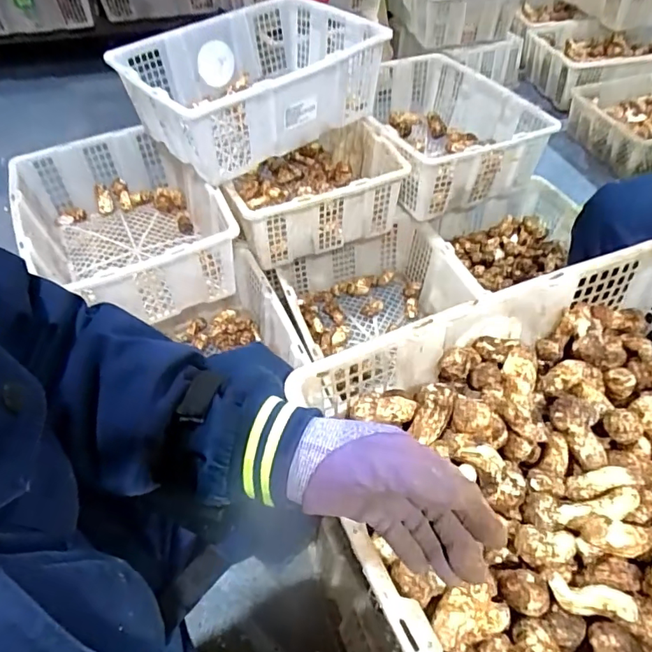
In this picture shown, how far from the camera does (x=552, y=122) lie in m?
1.05

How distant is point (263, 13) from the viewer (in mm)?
1094

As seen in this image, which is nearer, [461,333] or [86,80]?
[461,333]

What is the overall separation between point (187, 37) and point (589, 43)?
132.3 cm

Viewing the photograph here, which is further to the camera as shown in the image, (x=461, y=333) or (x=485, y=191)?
(x=485, y=191)

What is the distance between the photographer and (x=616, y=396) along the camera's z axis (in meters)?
0.55

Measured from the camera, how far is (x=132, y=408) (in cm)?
31.1

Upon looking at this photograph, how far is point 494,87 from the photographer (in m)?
1.18

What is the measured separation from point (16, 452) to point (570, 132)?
173.9 cm

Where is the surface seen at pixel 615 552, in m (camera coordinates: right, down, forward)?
(0.241, 0.189, 0.425)

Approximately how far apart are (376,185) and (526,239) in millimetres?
463

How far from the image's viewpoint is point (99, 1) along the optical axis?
163.4cm

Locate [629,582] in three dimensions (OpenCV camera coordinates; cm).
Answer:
(25.1, 21.2, 42.3)

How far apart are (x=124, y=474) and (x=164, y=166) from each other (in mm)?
938

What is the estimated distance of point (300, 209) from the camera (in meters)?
0.93

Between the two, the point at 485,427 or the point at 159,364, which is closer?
the point at 159,364

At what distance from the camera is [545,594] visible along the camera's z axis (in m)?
0.40

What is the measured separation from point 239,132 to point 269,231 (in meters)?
0.18

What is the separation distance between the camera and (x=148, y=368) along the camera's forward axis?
32.4 centimetres

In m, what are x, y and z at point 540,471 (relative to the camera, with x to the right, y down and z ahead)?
(0.201, 0.137, 0.479)

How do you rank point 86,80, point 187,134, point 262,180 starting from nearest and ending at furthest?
point 187,134 < point 262,180 < point 86,80

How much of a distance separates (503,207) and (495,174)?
0.740 feet

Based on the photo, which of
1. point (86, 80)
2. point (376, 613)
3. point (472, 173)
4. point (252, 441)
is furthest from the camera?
point (86, 80)
